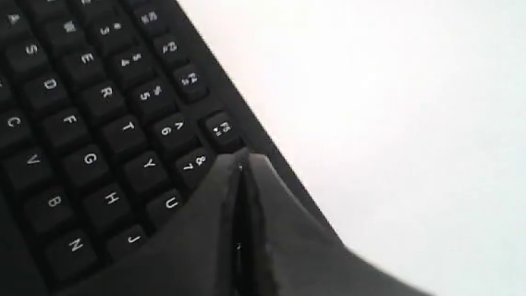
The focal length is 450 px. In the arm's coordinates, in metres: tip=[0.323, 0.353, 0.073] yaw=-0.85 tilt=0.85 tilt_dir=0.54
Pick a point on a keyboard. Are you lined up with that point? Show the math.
Keyboard: at (90, 109)
Spot straight below the gripper: (189, 256)
Error right in the picture ≈ -0.049 m
Error up in the picture ≈ 0.054 m
Picture right, in the arm's axes = (cos(yaw), sin(yaw)) = (cos(-0.85), sin(-0.85)) = (0.660, -0.751)
Picture up, in the arm's axes = (-sin(yaw), cos(yaw)) = (0.751, 0.660)
Move = error right × picture right + error up × picture up = -0.049 × (0.660, -0.751) + 0.054 × (0.751, 0.660) = (0.008, 0.072) m
Goal = tip + move = (0.323, 0.353) + (0.008, 0.072) = (0.331, 0.425) m
Length of the move = √(0.008² + 0.072²) = 0.072 m
Lined up (within 0.02 m)? 0.072 ≥ 0.02, so no
